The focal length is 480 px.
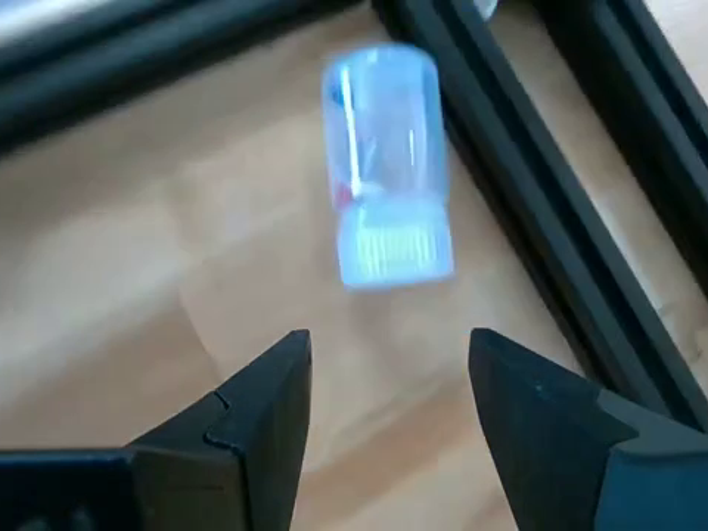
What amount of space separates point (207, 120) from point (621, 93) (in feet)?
0.45

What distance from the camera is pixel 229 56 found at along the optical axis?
0.15 m

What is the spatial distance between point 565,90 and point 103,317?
17.3 centimetres

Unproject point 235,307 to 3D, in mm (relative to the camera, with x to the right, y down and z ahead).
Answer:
(-37, 13, 148)

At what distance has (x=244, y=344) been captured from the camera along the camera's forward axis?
147mm

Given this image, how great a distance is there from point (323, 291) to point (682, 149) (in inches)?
4.88

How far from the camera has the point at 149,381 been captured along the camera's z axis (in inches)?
5.59

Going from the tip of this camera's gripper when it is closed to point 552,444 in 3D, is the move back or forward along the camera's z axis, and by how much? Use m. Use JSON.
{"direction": "back", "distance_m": 0.038}

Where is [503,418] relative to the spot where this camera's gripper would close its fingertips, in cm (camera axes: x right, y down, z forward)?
(1.7, 0.9, -2.2)

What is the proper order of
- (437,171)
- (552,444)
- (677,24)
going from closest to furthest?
1. (552,444)
2. (437,171)
3. (677,24)

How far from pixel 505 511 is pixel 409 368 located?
55mm

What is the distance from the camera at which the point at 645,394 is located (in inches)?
5.55

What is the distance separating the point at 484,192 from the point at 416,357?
0.194ft

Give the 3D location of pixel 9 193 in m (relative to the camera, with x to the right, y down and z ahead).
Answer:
(-0.102, -0.021, 0.140)

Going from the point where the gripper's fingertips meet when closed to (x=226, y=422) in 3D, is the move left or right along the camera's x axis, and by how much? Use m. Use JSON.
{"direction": "left", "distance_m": 0.028}

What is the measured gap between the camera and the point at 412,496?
0.15 metres

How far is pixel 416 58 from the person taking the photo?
137mm

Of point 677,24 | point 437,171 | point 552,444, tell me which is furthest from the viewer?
point 677,24

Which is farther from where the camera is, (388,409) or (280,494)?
(388,409)

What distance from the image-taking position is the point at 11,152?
14.1 cm

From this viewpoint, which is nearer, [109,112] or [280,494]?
[280,494]

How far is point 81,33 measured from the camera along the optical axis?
0.422ft

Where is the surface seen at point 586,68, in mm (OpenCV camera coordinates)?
(82, -70, 168)

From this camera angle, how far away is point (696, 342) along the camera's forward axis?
0.17m

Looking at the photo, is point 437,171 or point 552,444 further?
point 437,171

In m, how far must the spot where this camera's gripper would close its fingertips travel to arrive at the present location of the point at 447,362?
0.05

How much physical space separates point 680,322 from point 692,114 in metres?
0.07
